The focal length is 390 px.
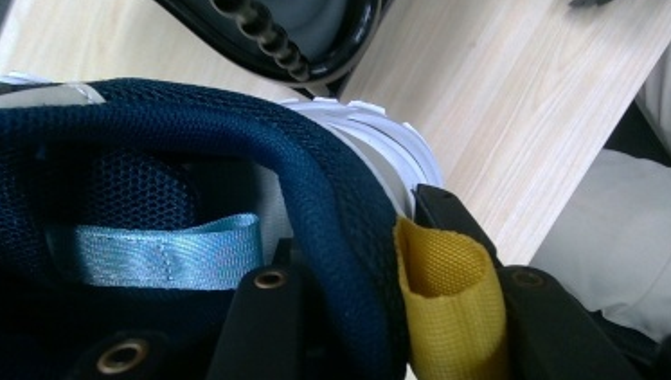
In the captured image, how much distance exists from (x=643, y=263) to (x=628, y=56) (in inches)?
8.72

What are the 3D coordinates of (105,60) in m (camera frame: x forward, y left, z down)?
(0.411, 0.241, -0.136)

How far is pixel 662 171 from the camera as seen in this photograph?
0.457m

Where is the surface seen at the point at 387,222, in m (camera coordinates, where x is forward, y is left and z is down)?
(0.080, -0.011, 0.007)

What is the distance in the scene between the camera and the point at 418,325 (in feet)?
0.212

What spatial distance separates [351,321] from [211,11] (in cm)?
25.1

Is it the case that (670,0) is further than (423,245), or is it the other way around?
(670,0)

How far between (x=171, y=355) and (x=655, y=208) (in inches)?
20.59

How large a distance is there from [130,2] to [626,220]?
0.577 m

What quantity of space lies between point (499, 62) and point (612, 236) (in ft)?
0.778

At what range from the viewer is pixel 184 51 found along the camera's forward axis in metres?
0.399

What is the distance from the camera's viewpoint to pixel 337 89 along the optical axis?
369 millimetres

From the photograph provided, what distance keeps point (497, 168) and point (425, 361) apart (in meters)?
0.336

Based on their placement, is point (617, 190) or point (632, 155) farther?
point (632, 155)

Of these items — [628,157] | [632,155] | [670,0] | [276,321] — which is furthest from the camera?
[632,155]

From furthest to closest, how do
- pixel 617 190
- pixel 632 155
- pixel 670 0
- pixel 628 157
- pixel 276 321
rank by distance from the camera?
pixel 632 155, pixel 628 157, pixel 617 190, pixel 670 0, pixel 276 321

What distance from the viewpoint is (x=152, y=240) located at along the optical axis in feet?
0.310

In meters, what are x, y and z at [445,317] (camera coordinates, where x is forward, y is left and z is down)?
(0.061, -0.017, 0.020)

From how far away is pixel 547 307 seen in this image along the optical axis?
2.53 inches

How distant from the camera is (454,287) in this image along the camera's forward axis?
0.070 meters

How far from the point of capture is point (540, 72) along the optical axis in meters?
0.356

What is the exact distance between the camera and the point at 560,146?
1.176 ft

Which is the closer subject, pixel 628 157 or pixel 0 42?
pixel 0 42
